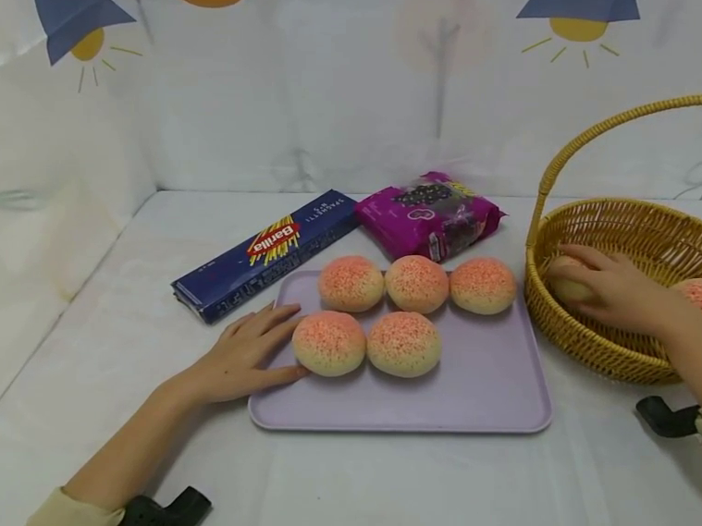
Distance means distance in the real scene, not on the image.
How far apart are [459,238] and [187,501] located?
416mm

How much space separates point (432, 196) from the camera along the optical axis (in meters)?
0.562

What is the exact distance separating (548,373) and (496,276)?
12.6 centimetres

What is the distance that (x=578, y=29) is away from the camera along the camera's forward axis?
45.7 cm

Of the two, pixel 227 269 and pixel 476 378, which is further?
pixel 227 269

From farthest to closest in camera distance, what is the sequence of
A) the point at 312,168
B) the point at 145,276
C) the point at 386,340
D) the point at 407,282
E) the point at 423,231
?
the point at 312,168
the point at 145,276
the point at 423,231
the point at 407,282
the point at 386,340

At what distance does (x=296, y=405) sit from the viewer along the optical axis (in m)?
0.445

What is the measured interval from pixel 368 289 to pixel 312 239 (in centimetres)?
14.2

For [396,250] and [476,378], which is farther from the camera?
[396,250]

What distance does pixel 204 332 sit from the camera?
0.525 meters

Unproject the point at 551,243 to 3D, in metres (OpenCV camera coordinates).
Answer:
(0.265, -0.029, 0.537)

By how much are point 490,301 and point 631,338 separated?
0.543ft

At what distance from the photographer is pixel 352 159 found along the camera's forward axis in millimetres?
643

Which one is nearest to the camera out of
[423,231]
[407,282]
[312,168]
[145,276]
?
[407,282]

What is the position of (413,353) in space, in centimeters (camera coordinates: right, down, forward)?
(6.1, 9.8, 41.1)

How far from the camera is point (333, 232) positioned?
1.967 feet

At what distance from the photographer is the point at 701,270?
0.490 m

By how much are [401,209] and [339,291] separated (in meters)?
0.161

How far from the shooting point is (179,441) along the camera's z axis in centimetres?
42.1

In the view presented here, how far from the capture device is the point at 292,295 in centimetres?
54.1

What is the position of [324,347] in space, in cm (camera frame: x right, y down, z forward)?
(-2.5, 9.1, 41.9)

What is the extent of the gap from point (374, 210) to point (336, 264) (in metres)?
0.121
